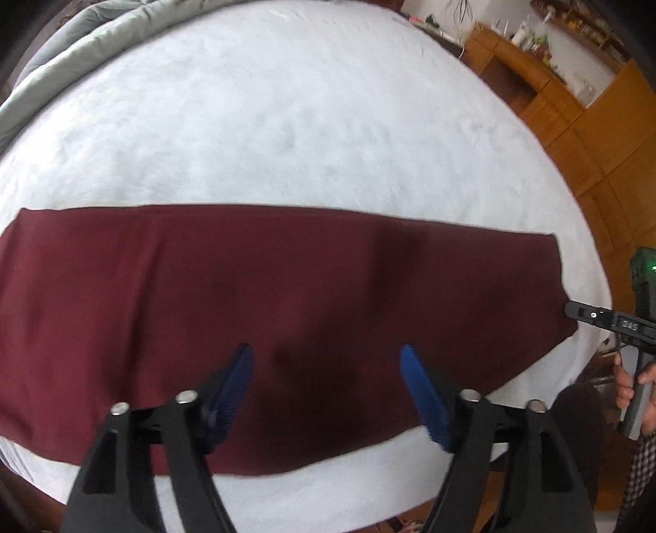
Q: Which one is more distant from the lens: pixel (300, 187) or the white bed cover near (308, 123)?
A: white bed cover near (308, 123)
Q: Estimate how far pixel (406, 95) lies from the white bed cover near (308, 123) in the physical scene. Measure in centimeters. Just the number.
A: 21.5
Q: How much is the distance from pixel (359, 446) to pixel (433, 301)? Measure in centimeters. Just the number.
A: 11.7
Q: What's the z-distance of pixel (118, 230) from the camera? Measure in centimeters. Just the number.
A: 15.0
Q: Tell me how far into the scene pixel (320, 169) sits, measured from the camera. Measure in centimeters. Just the number.
A: 21.8
Q: From this vantage point, how far off is pixel (406, 95)? Measure in centimeters. Just the number.
A: 32.0
Q: What's nearer the camera in this picture, pixel (359, 446) or pixel (441, 184)?
A: pixel (359, 446)
Q: Give me the depth of pixel (433, 301). Measure in centimeters. Just the number.
A: 17.6
